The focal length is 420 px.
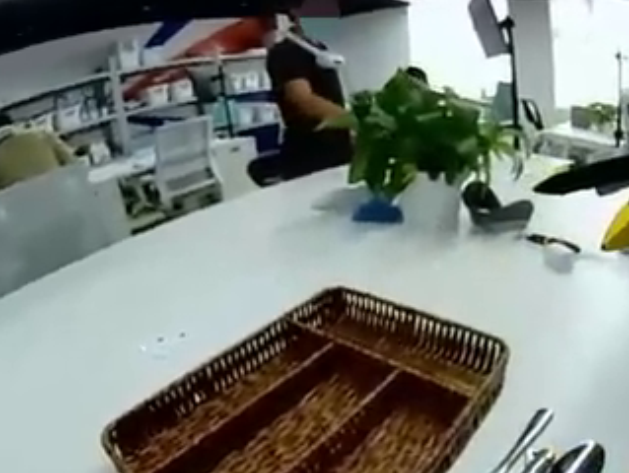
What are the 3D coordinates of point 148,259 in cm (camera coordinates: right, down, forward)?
(-37.1, 4.1, 88.9)

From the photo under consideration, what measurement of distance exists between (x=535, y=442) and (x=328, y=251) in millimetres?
538

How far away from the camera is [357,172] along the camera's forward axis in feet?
2.748

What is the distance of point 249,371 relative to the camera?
45.7 centimetres

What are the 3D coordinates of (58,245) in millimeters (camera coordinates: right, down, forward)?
(-691, -7, 984)

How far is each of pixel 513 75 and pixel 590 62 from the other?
278.0 cm

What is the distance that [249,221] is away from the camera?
1050 millimetres

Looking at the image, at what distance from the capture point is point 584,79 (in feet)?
12.245

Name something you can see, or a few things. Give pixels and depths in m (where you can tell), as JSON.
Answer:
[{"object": "white worktop", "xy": [34, 375], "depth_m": 0.498}, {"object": "wicker tray", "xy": [308, 444]}]

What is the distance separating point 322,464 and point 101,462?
9.25 inches

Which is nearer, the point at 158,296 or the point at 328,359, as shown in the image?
the point at 328,359

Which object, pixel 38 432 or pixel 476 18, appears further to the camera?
pixel 476 18

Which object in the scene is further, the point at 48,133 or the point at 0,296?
the point at 48,133

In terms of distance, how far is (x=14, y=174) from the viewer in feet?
5.946

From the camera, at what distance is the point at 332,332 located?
1.724 ft

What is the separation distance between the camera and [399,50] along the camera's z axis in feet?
17.927

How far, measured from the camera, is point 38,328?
2.104 ft

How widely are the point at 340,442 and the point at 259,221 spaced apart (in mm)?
764
